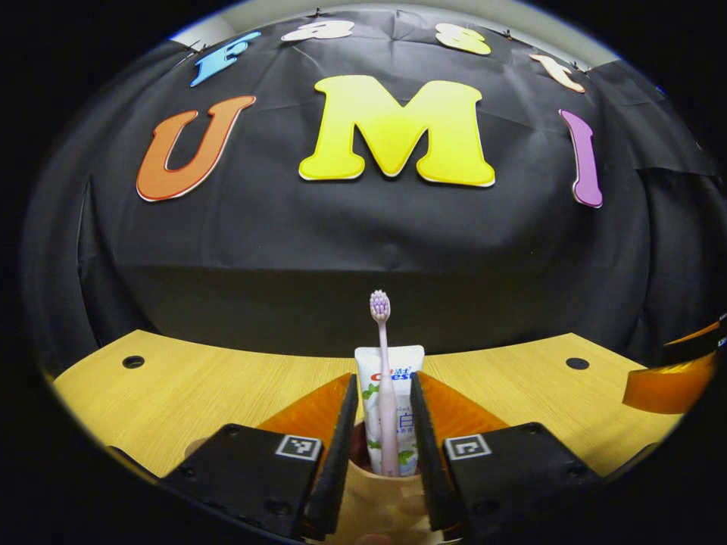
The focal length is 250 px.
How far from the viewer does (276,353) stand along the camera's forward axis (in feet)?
1.268

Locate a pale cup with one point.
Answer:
[377, 500]

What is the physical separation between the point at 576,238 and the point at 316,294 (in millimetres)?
559

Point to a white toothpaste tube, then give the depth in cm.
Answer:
[403,379], 13.7 cm

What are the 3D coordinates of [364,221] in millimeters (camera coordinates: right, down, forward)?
(1, -87, 354)

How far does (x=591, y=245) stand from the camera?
378 millimetres

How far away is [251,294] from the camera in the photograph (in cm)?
36.3

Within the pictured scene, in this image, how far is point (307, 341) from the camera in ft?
1.261

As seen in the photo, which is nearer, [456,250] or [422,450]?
[422,450]

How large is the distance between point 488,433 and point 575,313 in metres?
0.625

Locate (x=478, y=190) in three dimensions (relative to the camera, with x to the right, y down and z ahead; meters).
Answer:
(0.189, -0.159, 0.347)

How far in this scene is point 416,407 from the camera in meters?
0.099

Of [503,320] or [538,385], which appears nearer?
[538,385]

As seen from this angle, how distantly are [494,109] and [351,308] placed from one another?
51.6 centimetres

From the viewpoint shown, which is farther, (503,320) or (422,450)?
(503,320)

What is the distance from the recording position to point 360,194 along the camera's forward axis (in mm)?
349

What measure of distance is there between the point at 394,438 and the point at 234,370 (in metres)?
0.309

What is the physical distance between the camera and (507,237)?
0.364 metres

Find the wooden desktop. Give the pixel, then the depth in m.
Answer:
(209, 386), 0.254 m

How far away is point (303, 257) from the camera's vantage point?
359 mm

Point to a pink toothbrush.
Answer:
[382,333]
